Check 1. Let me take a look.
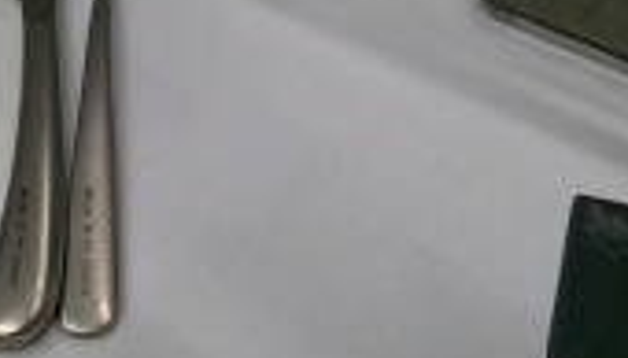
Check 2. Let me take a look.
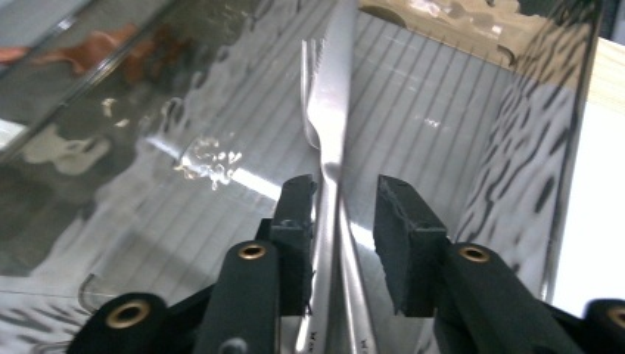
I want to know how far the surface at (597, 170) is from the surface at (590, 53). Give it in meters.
0.097 m
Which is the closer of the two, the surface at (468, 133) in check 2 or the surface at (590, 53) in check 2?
The surface at (590, 53) in check 2
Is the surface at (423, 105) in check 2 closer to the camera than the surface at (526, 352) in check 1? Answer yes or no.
No
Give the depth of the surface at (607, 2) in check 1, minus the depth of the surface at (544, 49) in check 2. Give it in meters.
0.039 m
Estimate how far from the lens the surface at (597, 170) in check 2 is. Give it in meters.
0.183 m
